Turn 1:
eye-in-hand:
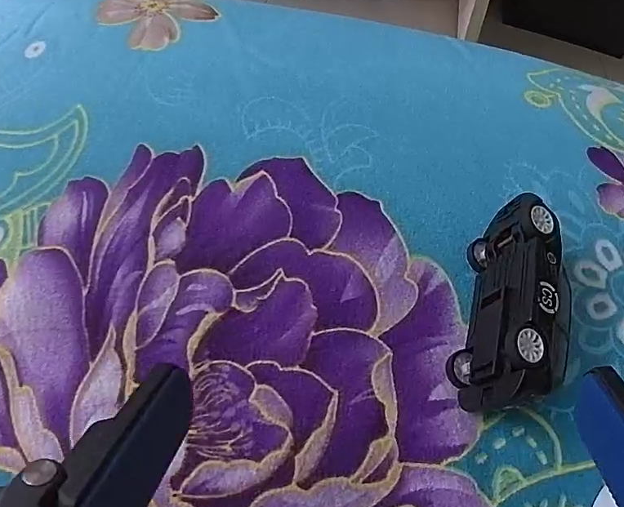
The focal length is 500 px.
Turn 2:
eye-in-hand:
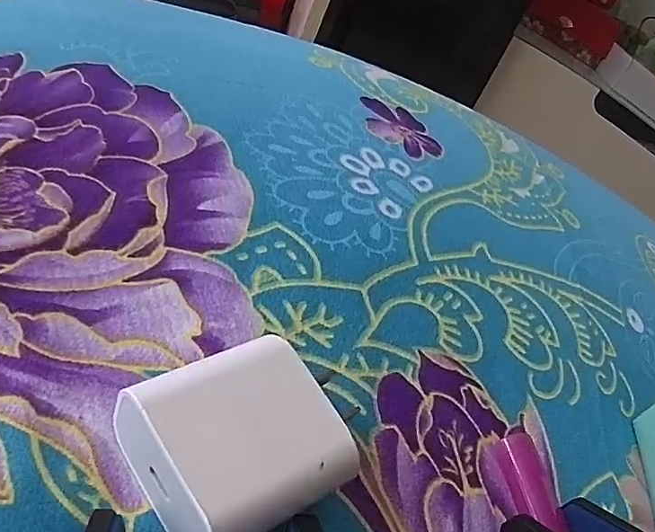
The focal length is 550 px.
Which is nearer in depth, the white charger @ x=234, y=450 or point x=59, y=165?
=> Should be the white charger @ x=234, y=450.
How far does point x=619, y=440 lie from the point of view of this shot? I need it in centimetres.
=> 20.6 centimeters from the camera.
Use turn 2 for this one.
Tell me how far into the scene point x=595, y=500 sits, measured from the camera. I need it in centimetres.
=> It's 17.9 centimeters away.
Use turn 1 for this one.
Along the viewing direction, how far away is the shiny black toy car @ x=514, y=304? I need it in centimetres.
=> The camera is 13.8 centimeters from the shiny black toy car @ x=514, y=304.
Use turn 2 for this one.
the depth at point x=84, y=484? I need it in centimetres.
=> Close to 11.0 centimeters.
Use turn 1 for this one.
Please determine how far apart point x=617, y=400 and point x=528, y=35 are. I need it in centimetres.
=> About 114.8 centimeters apart.
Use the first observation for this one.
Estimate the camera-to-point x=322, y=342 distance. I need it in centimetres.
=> Around 16.0 centimeters.
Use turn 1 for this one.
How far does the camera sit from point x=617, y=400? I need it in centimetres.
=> Roughly 8.6 centimeters from the viewpoint.
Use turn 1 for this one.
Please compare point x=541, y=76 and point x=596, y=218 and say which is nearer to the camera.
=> point x=596, y=218
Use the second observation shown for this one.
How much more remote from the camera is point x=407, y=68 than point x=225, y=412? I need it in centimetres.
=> Around 107.1 centimeters deeper.
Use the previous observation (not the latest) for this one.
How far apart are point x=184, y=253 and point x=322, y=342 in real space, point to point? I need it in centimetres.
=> I'd say 5.9 centimeters.
